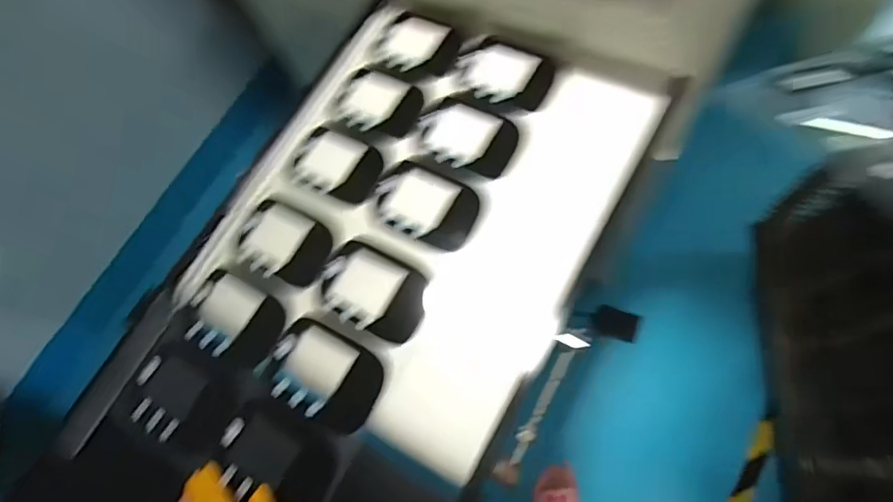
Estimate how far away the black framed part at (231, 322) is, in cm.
57.7
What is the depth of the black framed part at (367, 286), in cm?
54.4
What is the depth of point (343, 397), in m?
0.514
